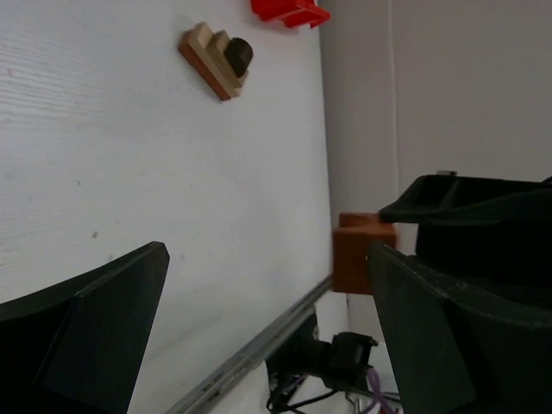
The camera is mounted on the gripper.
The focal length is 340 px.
1. Work out how far the spot at (x=170, y=99) is from the spot at (x=117, y=210). In centimetres, please.
~13.6 cm.
2. Which of the two, the spot at (x=534, y=313) or the spot at (x=263, y=366), is further from the camera?
The spot at (x=263, y=366).
3. Compute the depth of the spot at (x=117, y=210) in camera coordinates. In centimetres, please.
~31.0 cm.
